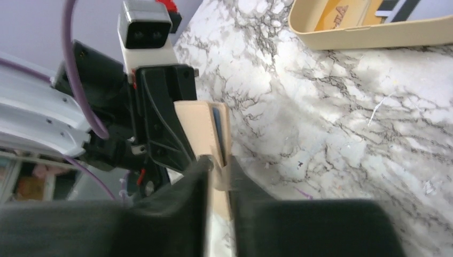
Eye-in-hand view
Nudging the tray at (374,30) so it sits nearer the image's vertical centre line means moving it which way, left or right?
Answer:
Left.
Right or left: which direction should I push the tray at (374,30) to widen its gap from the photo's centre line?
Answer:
Right.
